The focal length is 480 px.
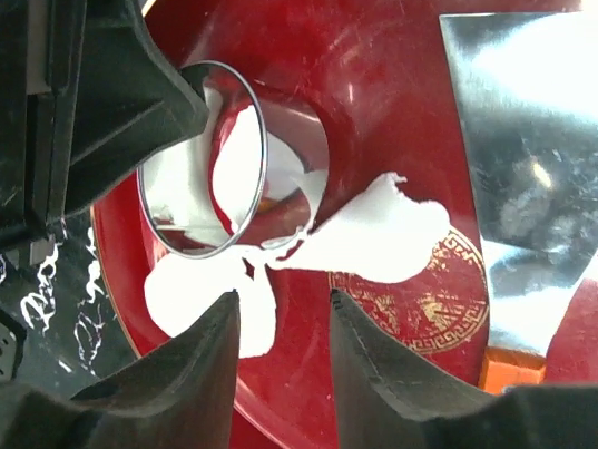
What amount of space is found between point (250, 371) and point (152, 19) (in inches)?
7.14

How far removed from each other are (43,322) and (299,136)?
0.26 m

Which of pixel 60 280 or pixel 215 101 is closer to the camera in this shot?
pixel 215 101

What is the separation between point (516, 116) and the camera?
6.60 inches

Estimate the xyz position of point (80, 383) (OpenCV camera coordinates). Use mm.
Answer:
(-162, 118, 350)

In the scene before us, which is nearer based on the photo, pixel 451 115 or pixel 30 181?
pixel 30 181

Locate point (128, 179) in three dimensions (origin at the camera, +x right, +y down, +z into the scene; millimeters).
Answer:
(-85, -22, 239)

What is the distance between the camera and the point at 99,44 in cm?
12.8

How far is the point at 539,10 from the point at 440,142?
0.05 m

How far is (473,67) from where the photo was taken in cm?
16.7

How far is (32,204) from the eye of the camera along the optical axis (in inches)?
5.03

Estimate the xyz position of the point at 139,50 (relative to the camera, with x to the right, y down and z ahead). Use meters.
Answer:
(-0.045, -0.049, 0.137)

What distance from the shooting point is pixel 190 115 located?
185 mm

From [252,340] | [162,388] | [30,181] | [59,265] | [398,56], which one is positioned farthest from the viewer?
[59,265]

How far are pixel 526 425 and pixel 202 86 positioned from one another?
0.17 m

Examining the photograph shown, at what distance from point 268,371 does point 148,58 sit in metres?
0.18

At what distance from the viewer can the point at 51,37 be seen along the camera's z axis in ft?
0.32

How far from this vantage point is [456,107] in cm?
17.4

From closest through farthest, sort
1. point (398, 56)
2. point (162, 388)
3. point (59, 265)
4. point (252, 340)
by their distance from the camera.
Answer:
point (162, 388) < point (398, 56) < point (252, 340) < point (59, 265)

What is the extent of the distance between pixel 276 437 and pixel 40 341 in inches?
7.72

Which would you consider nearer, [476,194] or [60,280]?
[476,194]

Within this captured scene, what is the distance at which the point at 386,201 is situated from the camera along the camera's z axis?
194 mm

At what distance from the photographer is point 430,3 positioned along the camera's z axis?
164mm
